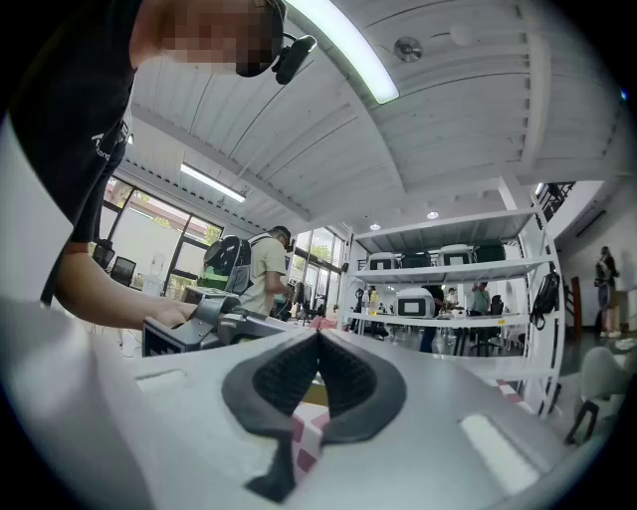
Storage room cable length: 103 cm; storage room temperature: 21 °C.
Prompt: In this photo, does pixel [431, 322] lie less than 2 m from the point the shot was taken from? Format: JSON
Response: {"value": true}

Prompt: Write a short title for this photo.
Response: Gripper's View of a Busy Workshop

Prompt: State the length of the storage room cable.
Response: The storage room cable is 103 cm long.

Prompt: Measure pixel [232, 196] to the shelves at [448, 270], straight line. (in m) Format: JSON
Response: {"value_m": 3.48}

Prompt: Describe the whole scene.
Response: A fisheye view looks past a dark, ribbed gripper into a bright room with a white ceiling, strip lights and large windows. A person in a dark top leans in on the left, while another wearing a backpack stands further back. A white rack holding cases and other items stands toward the right, with more people visible in the background.

